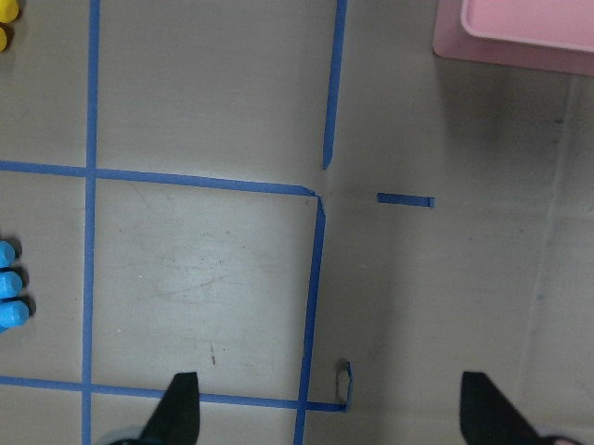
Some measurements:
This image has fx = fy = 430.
Query: How close are the fingertips to the light-blue block at (11, 283), distance-wise?
Result: Around 0.410 metres
